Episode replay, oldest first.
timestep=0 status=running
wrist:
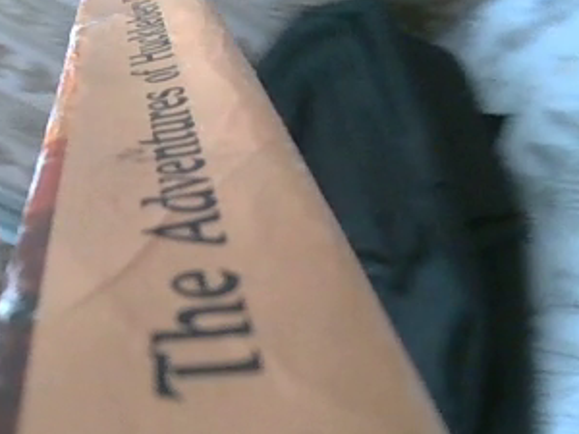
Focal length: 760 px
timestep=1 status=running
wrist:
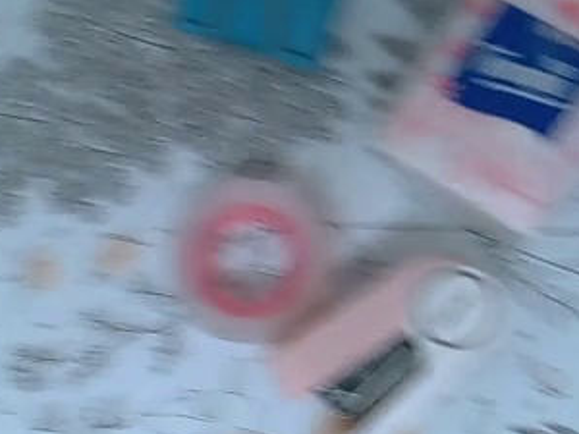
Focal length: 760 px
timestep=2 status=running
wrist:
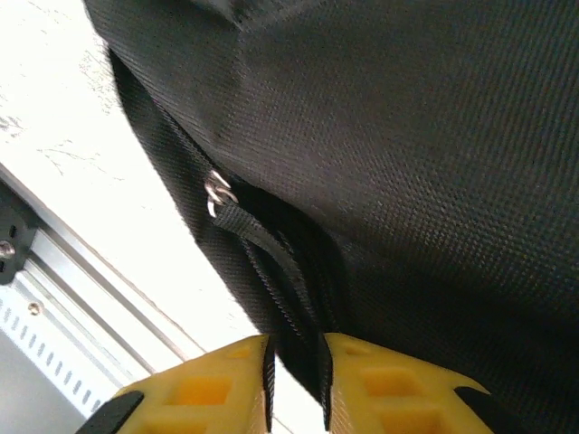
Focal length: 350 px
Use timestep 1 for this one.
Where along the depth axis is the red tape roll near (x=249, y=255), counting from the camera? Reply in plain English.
It's 24.1 centimetres away.
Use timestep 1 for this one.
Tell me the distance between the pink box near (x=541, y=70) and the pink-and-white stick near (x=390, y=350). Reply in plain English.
My estimate is 8.3 centimetres.
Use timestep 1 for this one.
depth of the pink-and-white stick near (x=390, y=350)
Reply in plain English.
Roughly 20.9 centimetres.
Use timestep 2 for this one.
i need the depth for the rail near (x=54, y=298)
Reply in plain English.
I'd estimate 27.0 centimetres.
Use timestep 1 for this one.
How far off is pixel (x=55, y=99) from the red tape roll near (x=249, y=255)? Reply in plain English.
About 9.0 centimetres apart.
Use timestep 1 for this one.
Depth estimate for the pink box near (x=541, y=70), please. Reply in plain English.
21.1 centimetres from the camera.
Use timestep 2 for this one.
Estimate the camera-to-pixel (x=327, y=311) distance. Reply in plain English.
About 9.5 centimetres.
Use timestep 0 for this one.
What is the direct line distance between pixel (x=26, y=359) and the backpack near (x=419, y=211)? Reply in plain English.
Looks like 36.4 centimetres.
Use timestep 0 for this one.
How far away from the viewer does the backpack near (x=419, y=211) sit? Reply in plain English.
It's 40.9 centimetres away.
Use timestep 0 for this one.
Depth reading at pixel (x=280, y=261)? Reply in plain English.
Looks like 6.6 centimetres.
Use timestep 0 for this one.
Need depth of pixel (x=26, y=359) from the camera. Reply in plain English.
5.6 centimetres or so.
